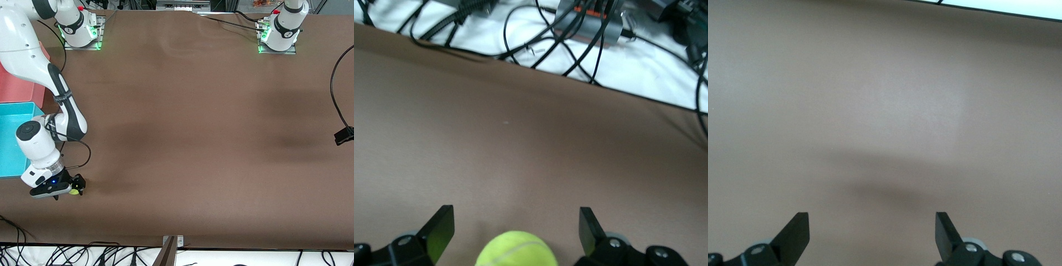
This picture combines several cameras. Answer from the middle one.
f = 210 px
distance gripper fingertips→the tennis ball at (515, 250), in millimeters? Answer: 26 millimeters
